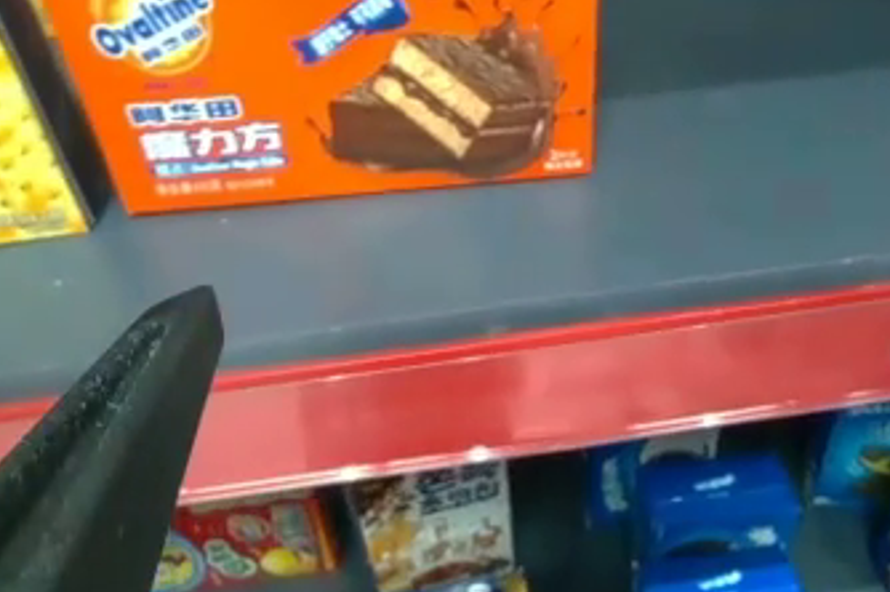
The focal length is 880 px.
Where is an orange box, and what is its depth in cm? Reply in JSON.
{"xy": [326, 30], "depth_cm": 27.4}
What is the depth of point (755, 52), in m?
0.400
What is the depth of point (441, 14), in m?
0.275
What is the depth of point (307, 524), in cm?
63.0
